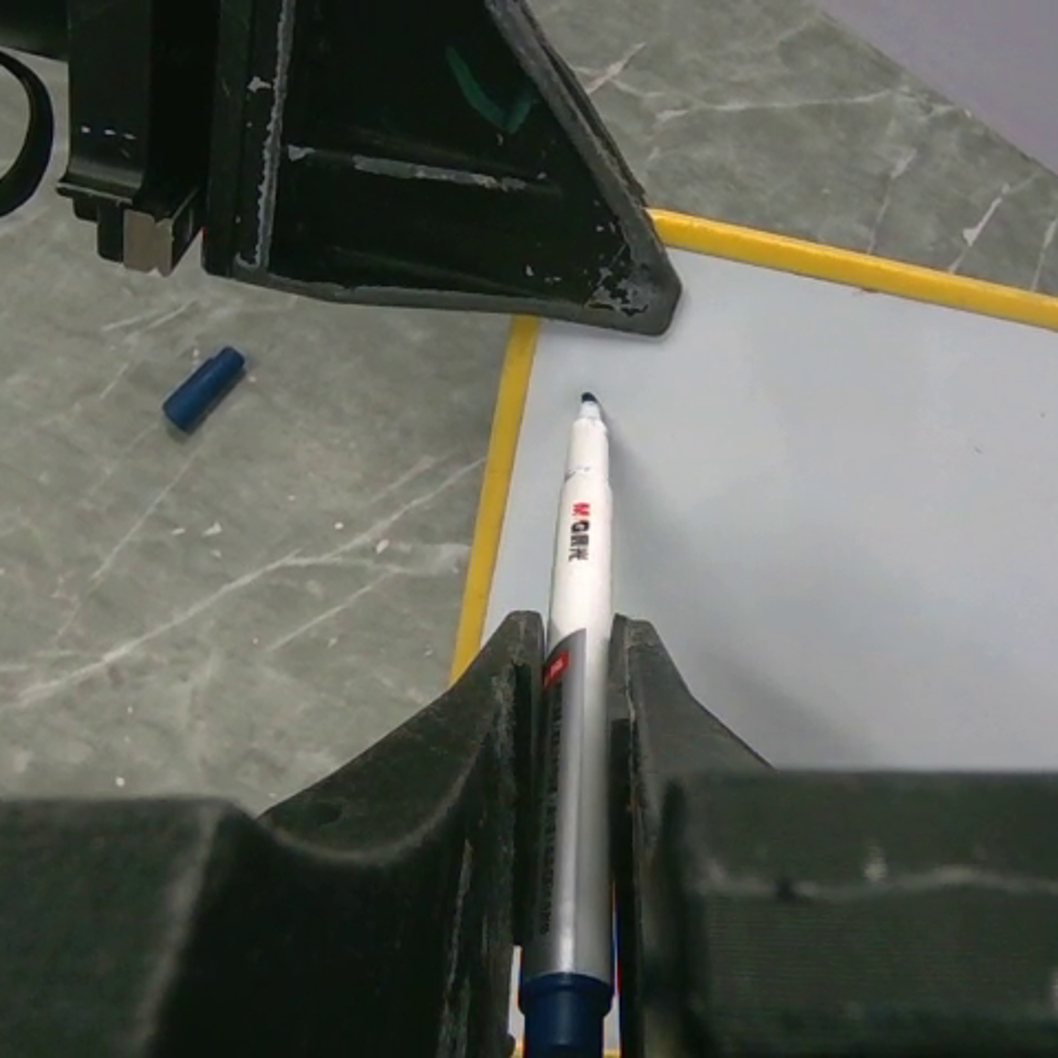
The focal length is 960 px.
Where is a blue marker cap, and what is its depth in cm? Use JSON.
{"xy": [210, 384], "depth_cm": 40.7}
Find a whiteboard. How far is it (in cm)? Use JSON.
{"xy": [1010, 545], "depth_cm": 24.1}
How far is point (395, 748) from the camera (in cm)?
9.6
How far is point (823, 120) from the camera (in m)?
0.569
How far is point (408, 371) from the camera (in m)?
0.441
